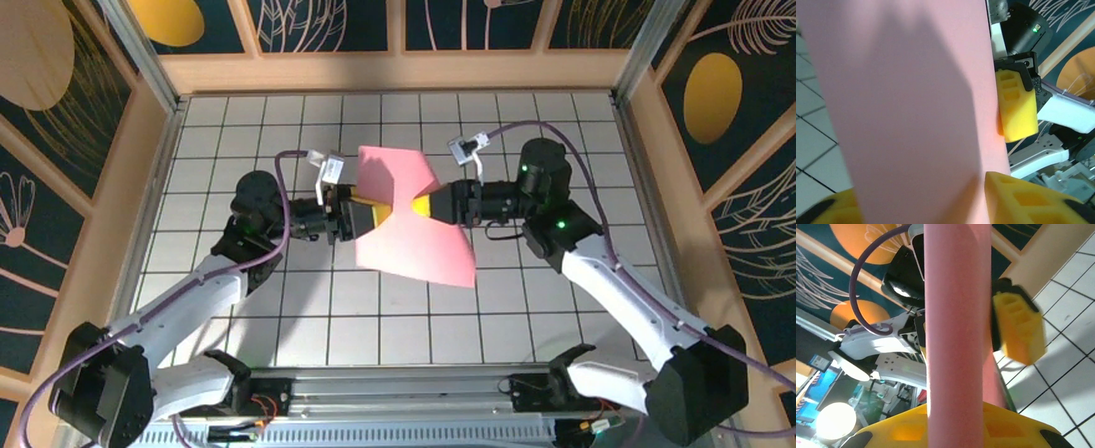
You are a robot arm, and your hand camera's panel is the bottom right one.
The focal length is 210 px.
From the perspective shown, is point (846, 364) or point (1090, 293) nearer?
point (846, 364)

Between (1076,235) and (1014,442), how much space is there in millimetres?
782

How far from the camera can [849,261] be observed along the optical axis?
0.669m

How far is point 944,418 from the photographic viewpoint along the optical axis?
0.050 meters

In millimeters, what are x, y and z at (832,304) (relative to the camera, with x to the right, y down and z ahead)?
(-410, -115, 745)

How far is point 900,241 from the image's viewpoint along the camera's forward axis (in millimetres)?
605

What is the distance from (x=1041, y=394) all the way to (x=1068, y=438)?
0.109 m

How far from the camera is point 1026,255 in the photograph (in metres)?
0.666

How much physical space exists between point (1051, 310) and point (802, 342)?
0.939 m

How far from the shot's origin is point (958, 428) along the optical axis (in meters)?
0.050

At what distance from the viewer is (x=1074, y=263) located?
57.5 cm

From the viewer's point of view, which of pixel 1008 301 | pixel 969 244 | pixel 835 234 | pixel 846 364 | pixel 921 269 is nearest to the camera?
pixel 969 244

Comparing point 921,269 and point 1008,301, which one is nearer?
point 1008,301

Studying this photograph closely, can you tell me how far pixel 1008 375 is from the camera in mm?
579

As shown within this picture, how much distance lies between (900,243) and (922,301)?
1.409ft

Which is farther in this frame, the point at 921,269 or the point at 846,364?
the point at 846,364

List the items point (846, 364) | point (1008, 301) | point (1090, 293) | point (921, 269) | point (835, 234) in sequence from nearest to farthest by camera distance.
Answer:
point (1008, 301) → point (921, 269) → point (846, 364) → point (1090, 293) → point (835, 234)

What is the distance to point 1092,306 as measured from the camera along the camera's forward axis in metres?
0.449

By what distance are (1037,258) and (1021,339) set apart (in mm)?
649

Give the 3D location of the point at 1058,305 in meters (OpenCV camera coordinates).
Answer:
(0.307, -0.083, 0.547)

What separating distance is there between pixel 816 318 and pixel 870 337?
52.4cm

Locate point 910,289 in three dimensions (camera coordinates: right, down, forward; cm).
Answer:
(-4.3, -5.7, 25.0)

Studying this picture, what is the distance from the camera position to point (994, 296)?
0.169 meters
